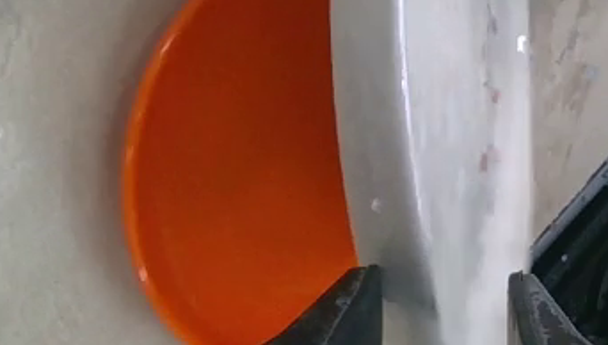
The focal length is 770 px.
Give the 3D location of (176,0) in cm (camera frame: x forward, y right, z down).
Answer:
(23.1, -3.4, -4.9)

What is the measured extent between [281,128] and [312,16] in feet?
0.126

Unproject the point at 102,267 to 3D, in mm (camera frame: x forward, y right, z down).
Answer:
(240, -56, 27)

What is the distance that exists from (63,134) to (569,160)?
264mm

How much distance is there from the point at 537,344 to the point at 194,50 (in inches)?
6.33

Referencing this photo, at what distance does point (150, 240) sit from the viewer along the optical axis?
0.242m

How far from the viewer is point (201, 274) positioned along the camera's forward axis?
26.0 cm

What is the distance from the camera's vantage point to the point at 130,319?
0.251m

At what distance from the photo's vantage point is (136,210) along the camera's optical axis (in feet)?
0.770

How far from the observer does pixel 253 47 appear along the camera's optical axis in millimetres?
248

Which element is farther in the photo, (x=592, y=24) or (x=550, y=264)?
(x=550, y=264)

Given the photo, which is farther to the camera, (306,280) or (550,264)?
(550,264)

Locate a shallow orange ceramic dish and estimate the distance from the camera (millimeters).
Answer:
(235,171), 257 millimeters

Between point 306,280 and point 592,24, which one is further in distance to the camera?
point 592,24

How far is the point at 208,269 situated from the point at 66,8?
0.093m

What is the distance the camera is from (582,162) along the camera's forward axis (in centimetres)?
40.1

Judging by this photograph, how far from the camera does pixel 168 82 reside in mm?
234

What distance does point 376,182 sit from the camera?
15.7 centimetres
